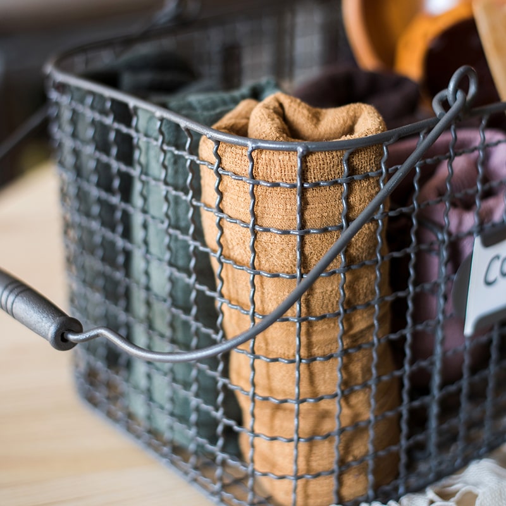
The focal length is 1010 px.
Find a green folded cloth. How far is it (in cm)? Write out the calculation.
Location: (174, 276)
Endpoints: (177, 97), (179, 446)
Size in pixels = √((179 − 177)² + (446 − 97)²) = 349 px
Actual size ≈ 19.0 cm
Distance = focal length × actual size / size in pixels = 1010 × 19.0 / 349 = 55.0 cm
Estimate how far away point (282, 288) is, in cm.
48.1
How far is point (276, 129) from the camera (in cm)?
47.3
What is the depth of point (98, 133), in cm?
58.8
